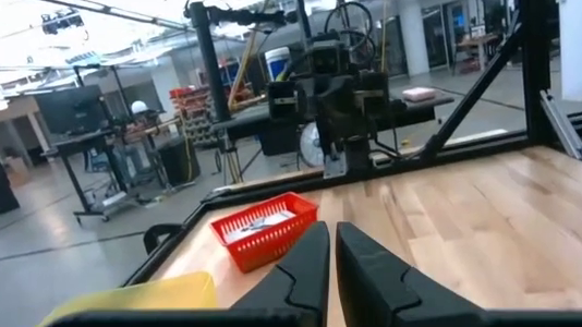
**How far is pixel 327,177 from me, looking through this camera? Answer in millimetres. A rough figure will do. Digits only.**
785

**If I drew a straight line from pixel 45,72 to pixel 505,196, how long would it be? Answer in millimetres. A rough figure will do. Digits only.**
5392

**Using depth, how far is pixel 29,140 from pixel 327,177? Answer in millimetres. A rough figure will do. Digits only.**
5340

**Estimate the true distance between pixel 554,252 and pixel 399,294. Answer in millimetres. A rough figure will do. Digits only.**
450

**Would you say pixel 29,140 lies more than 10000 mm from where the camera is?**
No.

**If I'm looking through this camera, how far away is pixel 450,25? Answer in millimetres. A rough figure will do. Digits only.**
4002

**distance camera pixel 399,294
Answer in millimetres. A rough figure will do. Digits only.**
62

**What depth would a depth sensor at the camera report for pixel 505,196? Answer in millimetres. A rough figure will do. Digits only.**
549

